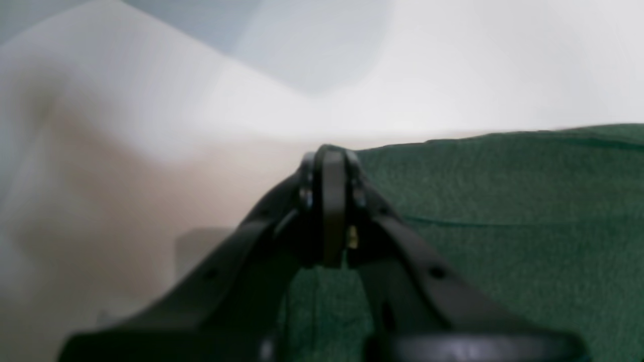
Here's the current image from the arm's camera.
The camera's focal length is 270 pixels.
Q1. How far apart, point to point, are the surface at (243, 185) and the surface at (302, 119)? Report lengths in centimetres. Answer in JSON.
A1. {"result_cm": 5.6}

Q2. How far is the surface at (474, 196) away from the surface at (30, 80)? Report lengths in centimetres. Answer in JSON.
A2. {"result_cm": 30.4}

Q3. Can you tell me which is farther away, the surface at (30, 80) or the surface at (474, 196)? Answer in JSON.
A3. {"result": "surface at (30, 80)"}

Q4. How far is the surface at (302, 119) from where the picture was taken? Report lengths in centimetres. Answer in JSON.
A4. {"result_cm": 17.4}

Q5. Could you tell me how far apart the surface at (414, 49) and the surface at (285, 144) really are? Report lengths in centimetres. Answer in JSON.
A5. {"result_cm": 10.1}

Q6. What distance separates the surface at (414, 49) from the camera? Report lengths in centimetres. Answer in JSON.
A6. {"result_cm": 17.3}

Q7. If I'm looking through this camera, how far away is the surface at (285, 144)? Report lengths in centimetres. Answer in JSON.
A7. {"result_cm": 17.3}

